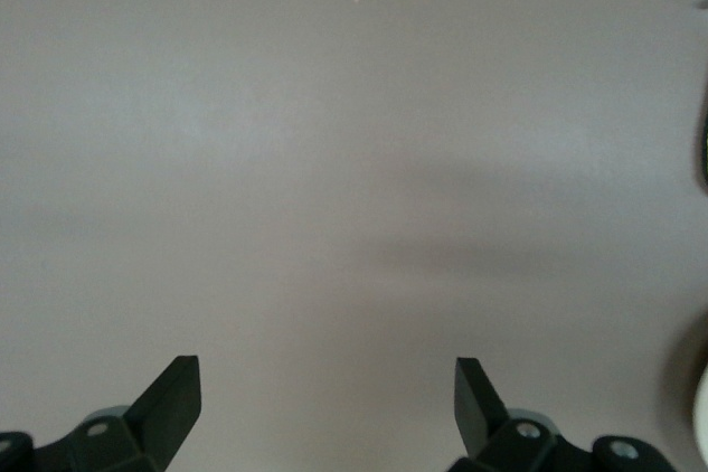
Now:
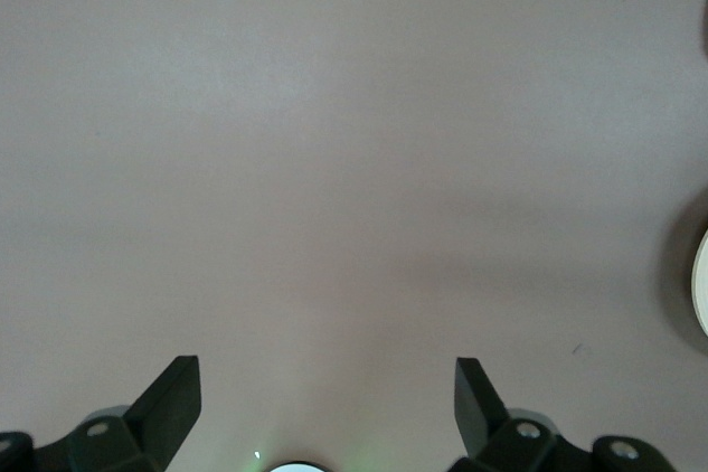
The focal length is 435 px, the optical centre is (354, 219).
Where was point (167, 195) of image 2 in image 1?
[127, 332]
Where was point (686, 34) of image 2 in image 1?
[678, 163]
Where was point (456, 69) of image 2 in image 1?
[447, 198]
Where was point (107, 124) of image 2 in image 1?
[56, 256]
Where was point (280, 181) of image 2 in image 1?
[256, 316]
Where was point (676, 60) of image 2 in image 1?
[669, 189]
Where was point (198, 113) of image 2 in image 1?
[162, 244]
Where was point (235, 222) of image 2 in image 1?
[206, 359]
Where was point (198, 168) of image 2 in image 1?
[163, 302]
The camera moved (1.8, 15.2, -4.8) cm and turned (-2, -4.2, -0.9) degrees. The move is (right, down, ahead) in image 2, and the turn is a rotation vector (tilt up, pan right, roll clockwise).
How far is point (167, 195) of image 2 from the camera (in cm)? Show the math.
Match in image 1: (127, 332)
Lens distortion: small
Corrected for the turn = (127, 332) rotated by (2, 4.2, 0.9) degrees = (166, 309)
Shift in y = 309 − 195 = 114 px
Pixels from centre = 309 − 219 = 90 px
Depth = (focal length × move down − pixels from centre × move ahead) / shift = (435 × 15.2 − 90 × (-4.8)) / 114 = (6612 − (-432)) / 114 = 7044 / 114 = 61.8 cm
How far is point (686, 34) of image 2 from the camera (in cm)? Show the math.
Match in image 1: (678, 163)
Lens distortion: small
Corrected for the turn = (678, 163) rotated by (2, 4.2, 0.9) degrees = (733, 149)
Shift in y = 149 − 34 = 115 px
Pixels from centre = 149 − 219 = -70 px
Depth = (focal length × move down − pixels from centre × move ahead) / shift = (435 × 15.2 − (-70) × (-4.8)) / 115 = (6612 − 336) / 115 = 6276 / 115 = 54.6 cm
